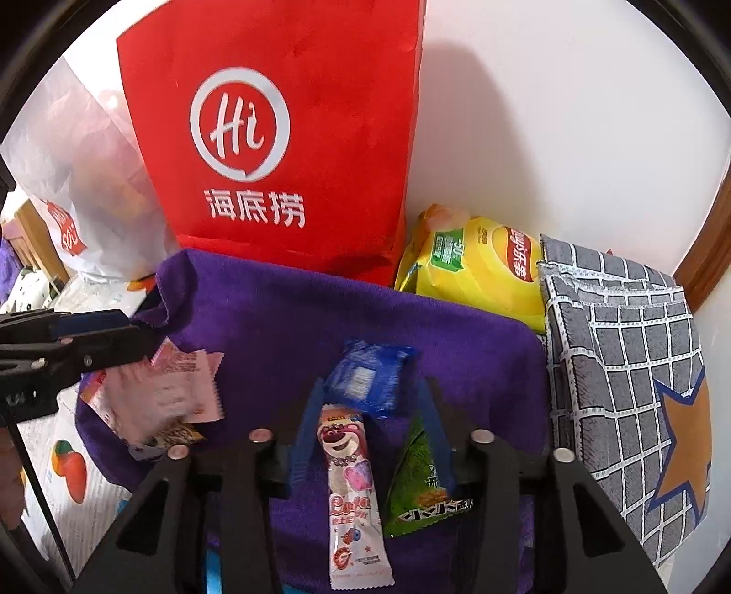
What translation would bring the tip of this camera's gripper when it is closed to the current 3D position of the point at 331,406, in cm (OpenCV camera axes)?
(-2.8, 2.9, 5.4)

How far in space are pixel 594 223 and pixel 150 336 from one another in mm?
492

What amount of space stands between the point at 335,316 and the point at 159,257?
0.23 m

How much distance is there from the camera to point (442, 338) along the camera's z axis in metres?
0.21

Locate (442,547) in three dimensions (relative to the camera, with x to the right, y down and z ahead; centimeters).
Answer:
(4.5, 15.0, 12.7)

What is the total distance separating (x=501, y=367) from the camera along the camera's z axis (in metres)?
0.19

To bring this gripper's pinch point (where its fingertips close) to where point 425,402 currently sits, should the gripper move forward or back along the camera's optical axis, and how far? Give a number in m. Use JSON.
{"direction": "back", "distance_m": 0.031}

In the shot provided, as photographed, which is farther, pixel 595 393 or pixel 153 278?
pixel 153 278

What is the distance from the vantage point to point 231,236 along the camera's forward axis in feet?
0.71

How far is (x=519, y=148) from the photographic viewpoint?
21.9cm

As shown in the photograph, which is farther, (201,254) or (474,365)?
(201,254)

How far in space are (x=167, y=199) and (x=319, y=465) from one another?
0.26 m

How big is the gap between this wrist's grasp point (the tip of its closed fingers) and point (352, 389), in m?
0.06

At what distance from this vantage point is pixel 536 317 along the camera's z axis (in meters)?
0.22

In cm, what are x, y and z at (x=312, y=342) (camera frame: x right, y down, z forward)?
(-4.7, 2.5, 21.8)

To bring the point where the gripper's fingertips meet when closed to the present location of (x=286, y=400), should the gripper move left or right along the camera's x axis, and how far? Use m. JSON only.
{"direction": "left", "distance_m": 0.062}

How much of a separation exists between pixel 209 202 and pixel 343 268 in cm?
12.9

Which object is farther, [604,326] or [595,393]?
[604,326]

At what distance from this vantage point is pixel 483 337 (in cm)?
20.2

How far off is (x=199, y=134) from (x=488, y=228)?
0.26 meters

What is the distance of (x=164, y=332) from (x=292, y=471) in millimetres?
224

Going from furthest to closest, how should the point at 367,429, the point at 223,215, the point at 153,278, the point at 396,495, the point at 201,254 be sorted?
the point at 153,278, the point at 201,254, the point at 223,215, the point at 367,429, the point at 396,495

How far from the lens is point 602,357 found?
0.598ft

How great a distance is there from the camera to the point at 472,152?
0.775 ft

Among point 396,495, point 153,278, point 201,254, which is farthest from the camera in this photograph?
point 153,278

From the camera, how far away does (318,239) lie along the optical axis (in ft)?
0.65

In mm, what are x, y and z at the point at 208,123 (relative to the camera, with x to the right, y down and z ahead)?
(-110, -127, 135)
